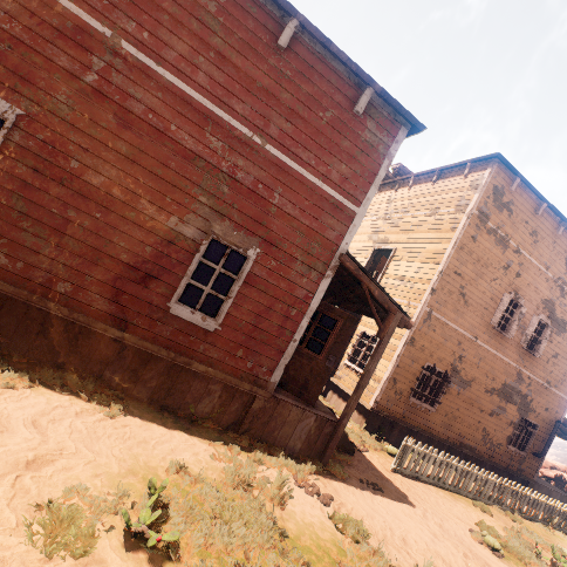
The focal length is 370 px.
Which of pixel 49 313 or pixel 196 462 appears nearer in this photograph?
pixel 196 462

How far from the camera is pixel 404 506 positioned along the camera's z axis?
778cm

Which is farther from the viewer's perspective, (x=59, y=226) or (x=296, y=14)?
(x=296, y=14)

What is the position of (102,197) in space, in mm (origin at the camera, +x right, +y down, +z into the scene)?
(-2815, -1340, 6040)

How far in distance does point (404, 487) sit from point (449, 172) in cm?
1241

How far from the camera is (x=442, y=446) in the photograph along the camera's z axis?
567 inches

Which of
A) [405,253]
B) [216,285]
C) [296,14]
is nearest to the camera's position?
[296,14]

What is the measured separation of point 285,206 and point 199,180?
1.58 meters

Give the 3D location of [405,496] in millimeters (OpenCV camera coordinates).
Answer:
(2896, 5006, 8548)

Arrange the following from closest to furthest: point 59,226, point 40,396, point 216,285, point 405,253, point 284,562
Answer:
point 284,562 → point 40,396 → point 59,226 → point 216,285 → point 405,253

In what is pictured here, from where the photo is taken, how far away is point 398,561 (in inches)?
213

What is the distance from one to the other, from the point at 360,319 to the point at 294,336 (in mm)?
9359

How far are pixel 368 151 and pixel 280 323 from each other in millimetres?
3813

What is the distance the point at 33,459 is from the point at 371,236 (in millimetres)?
16945

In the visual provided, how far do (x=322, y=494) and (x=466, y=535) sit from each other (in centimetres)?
419

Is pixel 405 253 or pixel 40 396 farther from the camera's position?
pixel 405 253

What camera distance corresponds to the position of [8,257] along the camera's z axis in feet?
18.8

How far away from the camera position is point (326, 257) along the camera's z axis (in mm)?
7381

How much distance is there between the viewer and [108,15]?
5.82 m

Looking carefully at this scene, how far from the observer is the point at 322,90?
701cm

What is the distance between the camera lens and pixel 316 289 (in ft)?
24.2

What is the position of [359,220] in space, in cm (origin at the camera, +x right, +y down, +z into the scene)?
(154, -125, 752)

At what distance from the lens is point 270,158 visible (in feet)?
22.4
